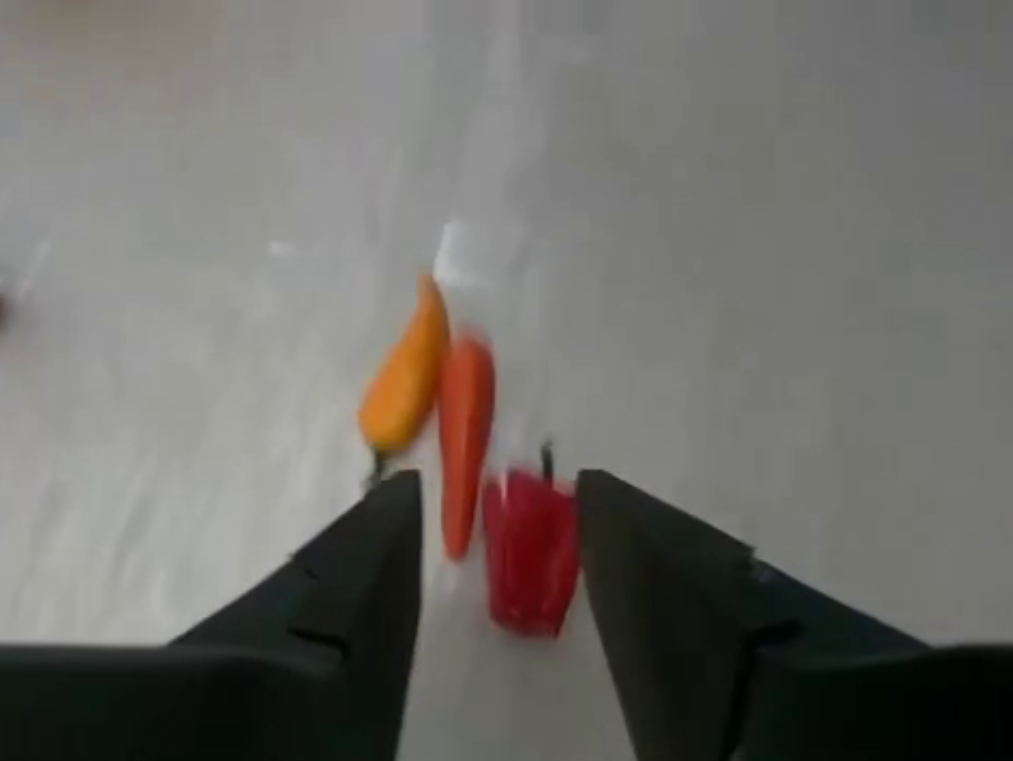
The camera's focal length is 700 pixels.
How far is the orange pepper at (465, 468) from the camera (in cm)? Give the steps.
Real span ≈ 5.8 cm
Opposite edges: (465, 333), (465, 554)
Apparent span = 554 − 333 = 221 px
Distance from the camera = focal length × real span / apparent span = 700 × 5.8 / 221 = 18.4 cm
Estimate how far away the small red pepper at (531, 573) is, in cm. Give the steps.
Real span ≈ 3.7 cm
Opposite edges: (531, 472), (531, 635)
Apparent span = 635 − 472 = 163 px
Distance from the camera = focal length × real span / apparent span = 700 × 3.7 / 163 = 15.9 cm
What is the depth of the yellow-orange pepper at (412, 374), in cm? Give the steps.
Real span ≈ 1.7 cm
Opposite edges: (382, 360), (440, 387)
Apparent span = √((440 − 382)² + (387 − 360)²) = 64 px
Distance from the camera = focal length × real span / apparent span = 700 × 1.7 / 64 = 18.6 cm
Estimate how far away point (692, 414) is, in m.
0.19
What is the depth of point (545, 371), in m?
0.19
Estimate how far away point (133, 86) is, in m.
0.23
